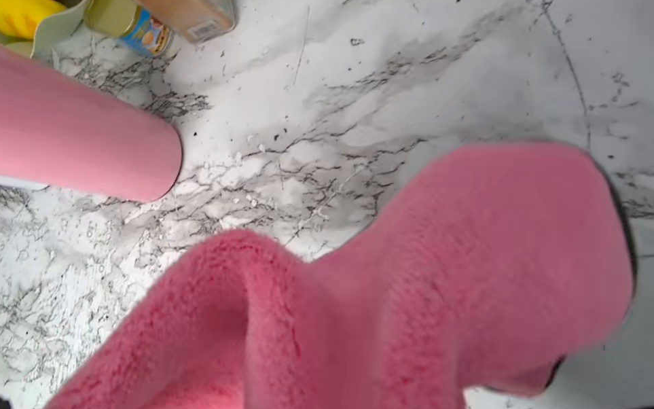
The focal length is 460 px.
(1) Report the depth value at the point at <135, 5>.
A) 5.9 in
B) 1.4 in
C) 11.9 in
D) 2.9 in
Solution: C
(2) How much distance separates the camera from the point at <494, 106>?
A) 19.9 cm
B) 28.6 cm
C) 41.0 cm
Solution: B
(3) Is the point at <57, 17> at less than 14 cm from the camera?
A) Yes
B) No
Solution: B
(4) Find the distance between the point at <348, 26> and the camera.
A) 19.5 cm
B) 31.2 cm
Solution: B
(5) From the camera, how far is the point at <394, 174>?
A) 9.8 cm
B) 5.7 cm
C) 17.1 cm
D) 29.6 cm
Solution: D
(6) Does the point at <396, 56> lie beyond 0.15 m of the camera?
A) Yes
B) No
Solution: A
